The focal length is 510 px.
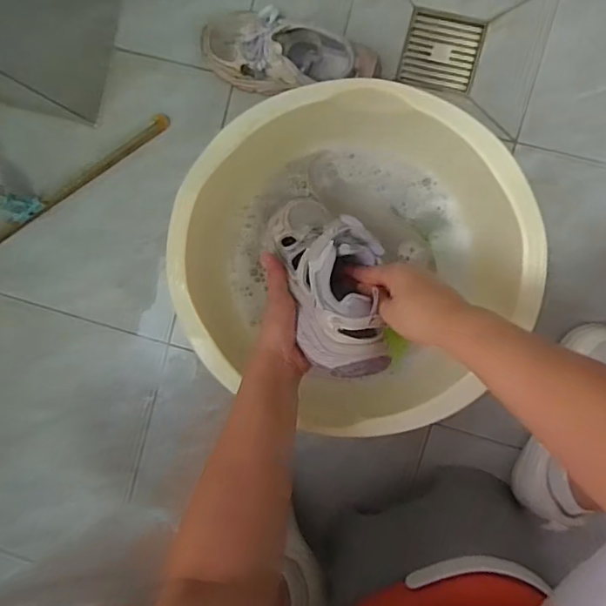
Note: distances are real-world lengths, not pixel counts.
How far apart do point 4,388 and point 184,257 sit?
1.648ft

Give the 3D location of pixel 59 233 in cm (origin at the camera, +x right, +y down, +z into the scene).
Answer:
(-38.7, -11.0, 80.5)

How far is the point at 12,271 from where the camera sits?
837mm

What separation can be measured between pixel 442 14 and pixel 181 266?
50.3 cm

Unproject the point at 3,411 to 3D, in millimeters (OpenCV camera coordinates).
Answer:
(-507, 183, 855)

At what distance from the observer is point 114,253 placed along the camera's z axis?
83.4 centimetres

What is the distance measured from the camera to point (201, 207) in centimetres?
58.3

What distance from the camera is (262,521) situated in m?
0.452

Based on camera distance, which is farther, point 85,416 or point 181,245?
point 85,416

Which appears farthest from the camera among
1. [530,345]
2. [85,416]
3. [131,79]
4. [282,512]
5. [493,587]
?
[85,416]

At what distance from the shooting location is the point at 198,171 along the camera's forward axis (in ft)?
1.851

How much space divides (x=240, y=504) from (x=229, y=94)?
56.8 centimetres

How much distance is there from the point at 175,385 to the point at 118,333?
0.122 meters

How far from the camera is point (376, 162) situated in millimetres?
664

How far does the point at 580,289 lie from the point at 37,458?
90.6cm

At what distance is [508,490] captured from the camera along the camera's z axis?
69.5 cm

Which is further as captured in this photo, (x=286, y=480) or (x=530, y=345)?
(x=286, y=480)

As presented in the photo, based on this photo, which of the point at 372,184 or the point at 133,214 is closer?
the point at 372,184

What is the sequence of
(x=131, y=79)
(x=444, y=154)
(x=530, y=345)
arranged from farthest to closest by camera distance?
1. (x=131, y=79)
2. (x=444, y=154)
3. (x=530, y=345)

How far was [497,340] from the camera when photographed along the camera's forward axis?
40.6 cm

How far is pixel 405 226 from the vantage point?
669 millimetres

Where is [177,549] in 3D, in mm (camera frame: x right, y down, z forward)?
(-105, 205, 421)

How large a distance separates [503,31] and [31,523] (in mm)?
1052
